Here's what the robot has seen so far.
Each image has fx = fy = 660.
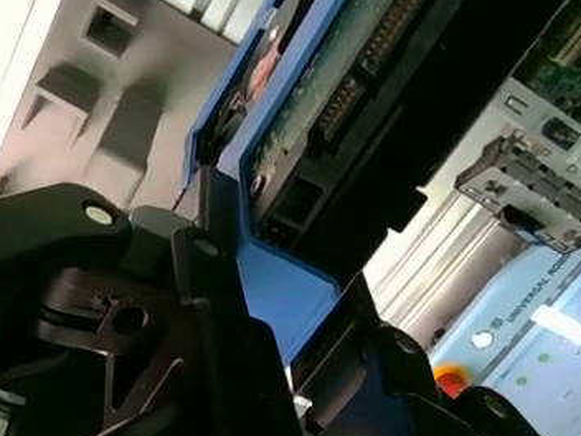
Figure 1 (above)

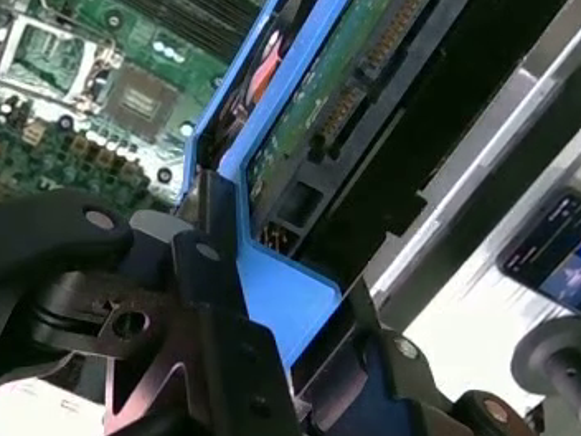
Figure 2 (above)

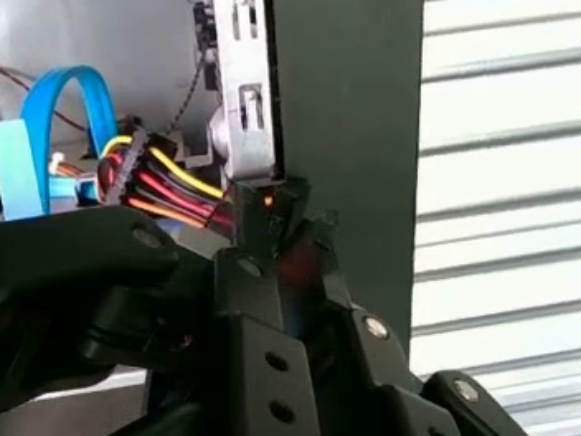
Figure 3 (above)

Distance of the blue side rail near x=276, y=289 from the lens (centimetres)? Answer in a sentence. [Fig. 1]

It's 13.3 cm away.

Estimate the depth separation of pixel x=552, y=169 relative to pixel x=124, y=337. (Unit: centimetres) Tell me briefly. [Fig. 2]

39.5 cm farther.

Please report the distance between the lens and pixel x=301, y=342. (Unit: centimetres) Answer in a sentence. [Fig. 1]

It's roughly 13.8 cm from the lens.

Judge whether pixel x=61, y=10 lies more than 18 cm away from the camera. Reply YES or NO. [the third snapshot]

YES

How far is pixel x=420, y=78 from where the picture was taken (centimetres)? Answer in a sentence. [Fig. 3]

It's about 16.6 cm away.

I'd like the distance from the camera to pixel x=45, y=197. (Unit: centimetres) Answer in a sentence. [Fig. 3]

The depth is 13.1 cm.

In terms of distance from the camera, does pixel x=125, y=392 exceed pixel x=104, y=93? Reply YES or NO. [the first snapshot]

NO

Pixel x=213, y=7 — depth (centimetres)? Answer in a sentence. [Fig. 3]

Pixel x=213, y=7 sits about 15.5 cm away.

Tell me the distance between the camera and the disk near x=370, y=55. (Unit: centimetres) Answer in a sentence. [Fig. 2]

Its depth is about 12.5 cm.

